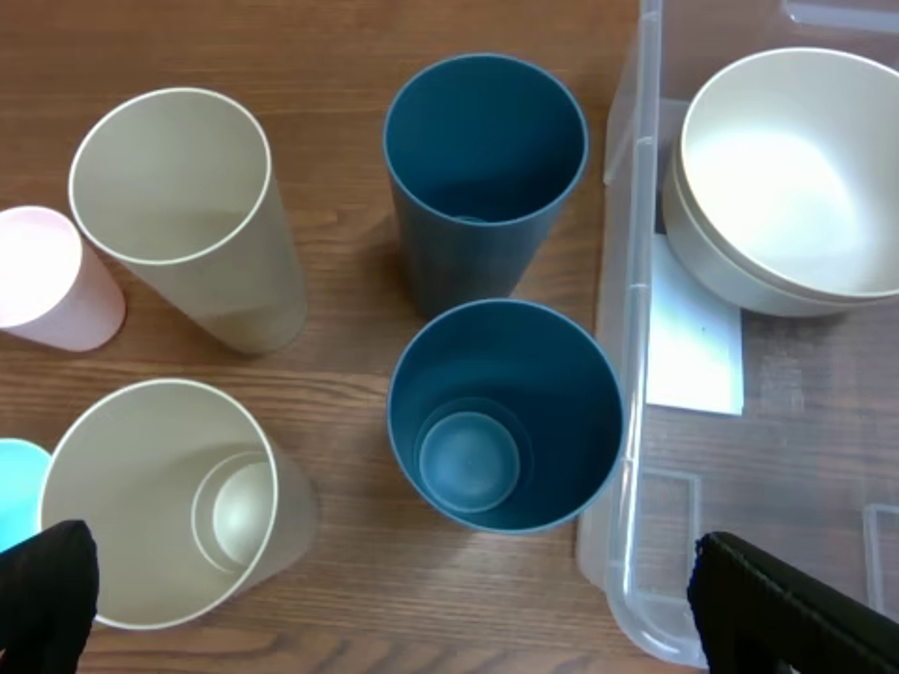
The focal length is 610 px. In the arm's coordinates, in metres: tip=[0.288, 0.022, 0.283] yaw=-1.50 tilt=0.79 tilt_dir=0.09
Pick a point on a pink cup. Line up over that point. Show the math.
Pink cup: at (32, 287)
Spot straight below the gripper: (406, 551)
Offset right in the image ≈ -0.227 m
Offset up in the image ≈ 0.148 m
Image right, in the arm's axes = (cos(yaw), sin(yaw)) = (cos(-1.50), sin(-1.50)) = (0.071, -0.997)
Image up, in the arm's axes = (-sin(yaw), cos(yaw)) = (0.997, 0.071)
Move = offset right * image right + offset up * image up = -0.227 * (0.071, -0.997) + 0.148 * (0.997, 0.071) = (0.131, 0.237) m
New position = tip + move = (0.288, 0.022) + (0.131, 0.237) = (0.419, 0.259) m
Distance to move = sqrt(0.131^2 + 0.237^2) = 0.271 m
Lined up before the move (within 0.02 m)? 0.271 >= 0.02, so no
